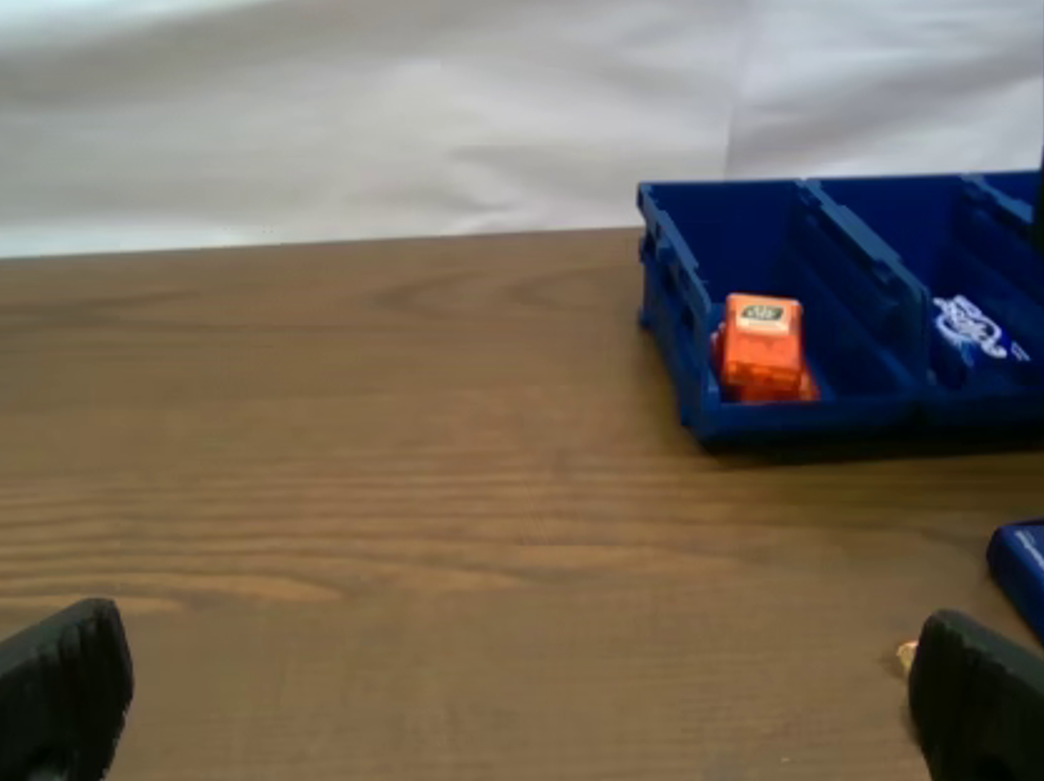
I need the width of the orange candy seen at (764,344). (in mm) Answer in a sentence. The true width of the orange candy seen at (764,344) is 41 millimeters.
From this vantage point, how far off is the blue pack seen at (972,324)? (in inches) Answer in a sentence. Relative to the camera, the blue pack seen at (972,324) sits at a depth of 16.8 inches.
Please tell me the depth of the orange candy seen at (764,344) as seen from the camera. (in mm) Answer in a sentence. The orange candy seen at (764,344) has a depth from the camera of 388 millimeters.
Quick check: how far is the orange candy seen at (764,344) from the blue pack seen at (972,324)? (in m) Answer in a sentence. As the crow flies, the orange candy seen at (764,344) to the blue pack seen at (972,324) is 0.130 meters.
